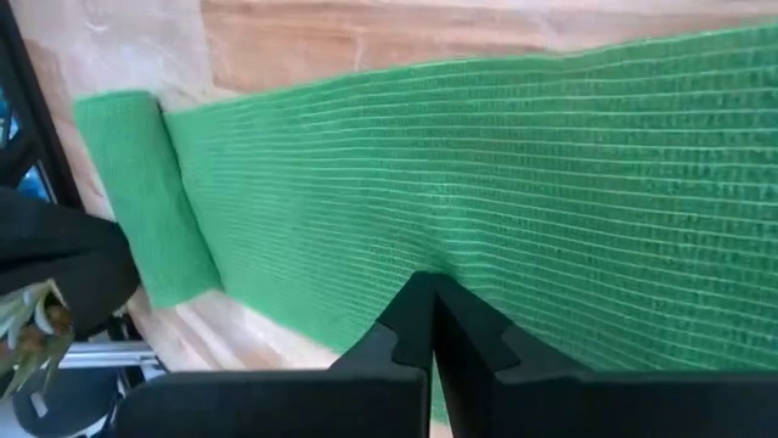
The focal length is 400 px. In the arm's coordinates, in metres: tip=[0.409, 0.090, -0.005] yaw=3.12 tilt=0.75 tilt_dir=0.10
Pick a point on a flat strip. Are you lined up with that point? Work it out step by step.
Flat strip: at (486, 183)
Going straight down, the gripper lands at: (438, 285)
Error right in the image ≈ 0.012 m
Error up in the image ≈ 0.033 m
Image right, in the arm's axes = (cos(yaw), sin(yaw)) = (cos(3.12), sin(3.12)) = (-1.000, 0.022)
Image up, in the arm's axes = (-sin(yaw), cos(yaw)) = (-0.022, -1.000)
Move = error right * image right + error up * image up = 0.012 * (-1.000, 0.022) + 0.033 * (-0.022, -1.000) = (-0.013, -0.033) m
New position = tip + move = (0.409, 0.090) + (-0.013, -0.033) = (0.396, 0.057) m
Distance to move = sqrt((-0.013)^2 + (-0.033)^2) = 0.035 m
Lined up (within 0.02 m)? 0.035 >= 0.02, so no
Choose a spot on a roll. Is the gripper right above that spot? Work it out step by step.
Roll: at (140, 196)
Going straight down, the gripper lands at: (438, 285)
Error right in the image ≈ -0.159 m
Error up in the image ≈ -0.007 m, after correcting for the viewing angle (in raw pixels, the point is above the landing spot)
Image right, in the arm's axes = (cos(yaw), sin(yaw)) = (cos(3.12), sin(3.12)) = (-1.000, 0.022)
Image up, in the arm's axes = (-sin(yaw), cos(yaw)) = (-0.022, -1.000)
Move = error right * image right + error up * image up = -0.159 * (-1.000, 0.022) + (-0.007) * (-0.022, -1.000) = (0.159, 0.004) m
New position = tip + move = (0.409, 0.090) + (0.159, 0.004) = (0.568, 0.094) m
Distance to move = sqrt(0.159^2 + 0.004^2) = 0.159 m
Lined up (within 0.02 m)? 0.159 >= 0.02, so no
